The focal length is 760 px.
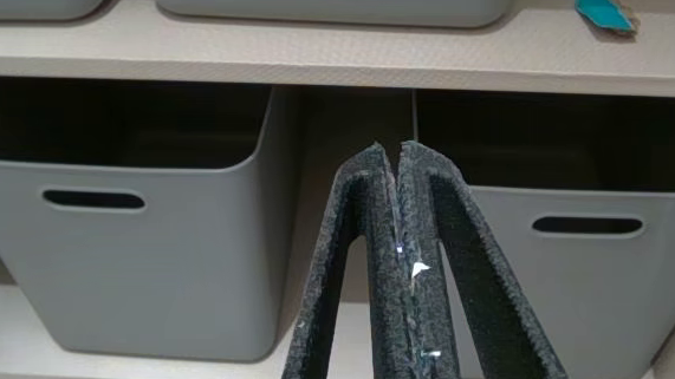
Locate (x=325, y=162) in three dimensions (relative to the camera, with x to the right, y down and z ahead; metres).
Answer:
(-0.017, -0.034, 0.958)

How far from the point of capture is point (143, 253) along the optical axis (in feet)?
2.122

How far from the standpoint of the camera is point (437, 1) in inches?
18.32

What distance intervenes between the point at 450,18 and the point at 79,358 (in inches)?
21.82

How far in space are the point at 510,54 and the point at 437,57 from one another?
0.044m

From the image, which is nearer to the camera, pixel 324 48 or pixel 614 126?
pixel 324 48

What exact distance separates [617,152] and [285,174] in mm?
367

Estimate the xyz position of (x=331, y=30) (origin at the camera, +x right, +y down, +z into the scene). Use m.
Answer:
(-0.005, -0.102, 0.489)

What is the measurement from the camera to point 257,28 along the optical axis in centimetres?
49.3

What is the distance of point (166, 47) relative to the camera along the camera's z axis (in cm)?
48.5

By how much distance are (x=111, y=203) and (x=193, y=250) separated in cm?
7.7

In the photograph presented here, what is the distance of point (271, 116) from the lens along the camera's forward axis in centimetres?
61.1

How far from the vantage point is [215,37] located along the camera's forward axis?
490mm

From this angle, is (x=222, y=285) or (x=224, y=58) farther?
(x=222, y=285)

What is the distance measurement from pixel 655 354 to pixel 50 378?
2.010ft

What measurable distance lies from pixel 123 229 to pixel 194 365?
0.763 ft

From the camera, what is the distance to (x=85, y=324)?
754 millimetres

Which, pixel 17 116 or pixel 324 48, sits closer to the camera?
pixel 324 48

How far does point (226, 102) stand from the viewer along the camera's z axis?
88.3cm

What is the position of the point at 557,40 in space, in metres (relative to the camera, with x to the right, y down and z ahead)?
(0.138, -0.094, 0.485)

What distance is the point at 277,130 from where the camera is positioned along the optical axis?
64.7 cm
